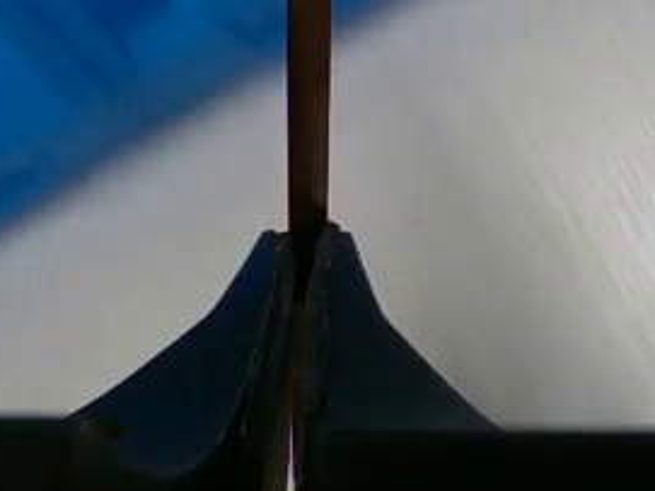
the point at x=257, y=308 → the point at x=351, y=158 length (centimetres): 21.7
line length the point at x=571, y=110 to the point at x=242, y=216 (centimetres): 11.8
depth of the point at x=177, y=378 (centimetres): 9.1
lens-to-point at x=351, y=158 distance (centimetres): 32.3
camera-to-point at x=206, y=380 distance (centimetres): 8.9
dist the point at x=206, y=380 to the point at x=177, y=378 (centimetres): 0.3
the point at x=257, y=308 distance to camera (centimetres): 11.0
